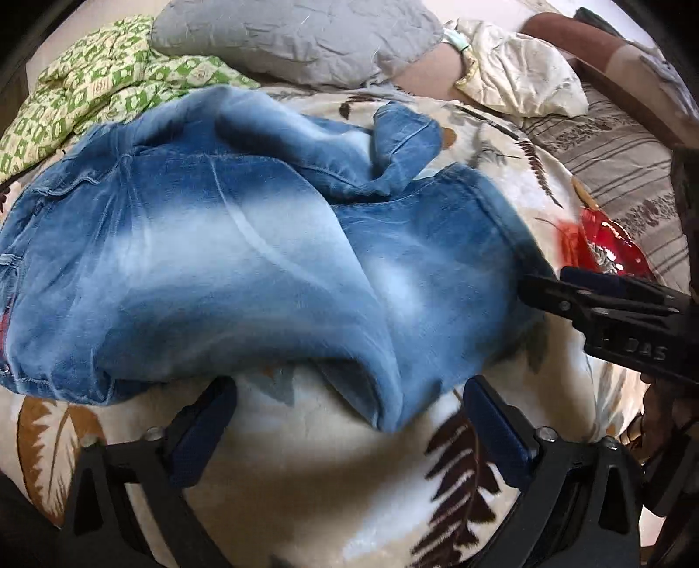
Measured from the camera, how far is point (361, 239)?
0.158 m

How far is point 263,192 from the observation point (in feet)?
0.494

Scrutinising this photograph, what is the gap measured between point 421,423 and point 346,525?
6.4 centimetres

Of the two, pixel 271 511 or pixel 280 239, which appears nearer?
pixel 271 511

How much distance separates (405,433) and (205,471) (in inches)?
3.90

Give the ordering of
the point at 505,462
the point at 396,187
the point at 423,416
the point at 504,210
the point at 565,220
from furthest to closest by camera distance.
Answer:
1. the point at 565,220
2. the point at 396,187
3. the point at 504,210
4. the point at 423,416
5. the point at 505,462

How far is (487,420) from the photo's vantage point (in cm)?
8.5

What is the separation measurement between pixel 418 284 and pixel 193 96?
26.9 centimetres

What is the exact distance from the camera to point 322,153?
18.1 centimetres

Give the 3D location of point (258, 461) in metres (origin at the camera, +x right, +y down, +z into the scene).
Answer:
(-0.040, 0.074, 0.101)

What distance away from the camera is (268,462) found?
0.102m

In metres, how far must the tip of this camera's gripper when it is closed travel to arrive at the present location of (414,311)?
0.045

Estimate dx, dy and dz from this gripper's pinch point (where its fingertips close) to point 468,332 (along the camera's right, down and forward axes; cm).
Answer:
(6.7, -1.6, 0.6)

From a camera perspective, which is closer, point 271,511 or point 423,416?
point 271,511

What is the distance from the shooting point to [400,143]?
0.194 metres

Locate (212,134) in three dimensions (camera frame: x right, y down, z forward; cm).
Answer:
(-13.0, -15.9, 19.9)

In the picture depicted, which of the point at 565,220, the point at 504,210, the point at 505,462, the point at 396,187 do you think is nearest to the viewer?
the point at 505,462

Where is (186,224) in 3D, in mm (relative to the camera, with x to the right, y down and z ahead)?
(-98, -45, 138)

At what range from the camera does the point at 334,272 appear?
121 mm

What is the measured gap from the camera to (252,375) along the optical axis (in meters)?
0.120

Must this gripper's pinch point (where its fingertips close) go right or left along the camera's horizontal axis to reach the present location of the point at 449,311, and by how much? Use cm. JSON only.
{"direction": "right", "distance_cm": 5.6}

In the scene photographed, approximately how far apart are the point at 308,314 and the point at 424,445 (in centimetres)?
8.7

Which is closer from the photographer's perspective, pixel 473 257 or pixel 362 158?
pixel 473 257

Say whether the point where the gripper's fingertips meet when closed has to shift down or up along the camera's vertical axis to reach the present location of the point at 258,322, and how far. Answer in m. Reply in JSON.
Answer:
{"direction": "up", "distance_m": 0.025}

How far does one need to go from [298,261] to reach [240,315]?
1.42 inches

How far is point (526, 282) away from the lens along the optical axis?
12.0cm

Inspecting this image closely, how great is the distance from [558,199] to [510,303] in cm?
31.8
